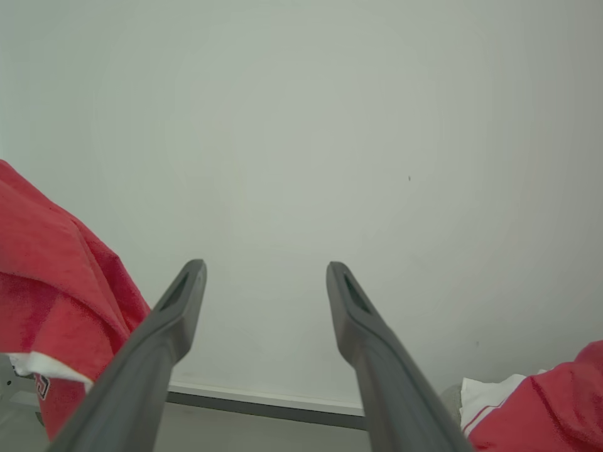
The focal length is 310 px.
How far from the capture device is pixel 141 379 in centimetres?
6.1

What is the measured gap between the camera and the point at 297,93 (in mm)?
603

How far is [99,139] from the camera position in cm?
68.0

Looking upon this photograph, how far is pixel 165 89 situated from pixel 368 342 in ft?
2.329

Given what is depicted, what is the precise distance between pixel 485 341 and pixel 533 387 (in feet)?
1.125

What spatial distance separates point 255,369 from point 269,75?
66.7cm

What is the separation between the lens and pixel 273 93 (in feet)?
1.998

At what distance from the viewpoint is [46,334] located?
0.447ft

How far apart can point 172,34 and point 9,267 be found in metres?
0.632

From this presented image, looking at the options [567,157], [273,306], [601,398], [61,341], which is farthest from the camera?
[273,306]

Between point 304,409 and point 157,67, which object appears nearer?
point 157,67

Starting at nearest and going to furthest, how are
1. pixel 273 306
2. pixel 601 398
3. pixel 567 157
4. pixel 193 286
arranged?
1. pixel 193 286
2. pixel 601 398
3. pixel 567 157
4. pixel 273 306

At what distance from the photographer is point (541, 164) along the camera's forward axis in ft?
1.868

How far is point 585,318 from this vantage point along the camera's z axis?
60.8cm

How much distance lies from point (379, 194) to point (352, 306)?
0.555 meters

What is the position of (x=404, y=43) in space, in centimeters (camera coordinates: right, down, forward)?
(17.4, -31.0, 56.2)

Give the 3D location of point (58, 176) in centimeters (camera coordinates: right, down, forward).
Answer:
(-60.7, -12.8, 71.5)

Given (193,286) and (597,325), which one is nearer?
(193,286)

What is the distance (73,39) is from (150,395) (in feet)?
2.844

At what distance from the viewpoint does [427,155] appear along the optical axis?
0.593 m

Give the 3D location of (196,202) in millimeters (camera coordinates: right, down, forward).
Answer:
(-237, -54, 677)

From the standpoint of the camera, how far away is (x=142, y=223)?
0.708m

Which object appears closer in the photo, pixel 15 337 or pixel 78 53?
pixel 15 337
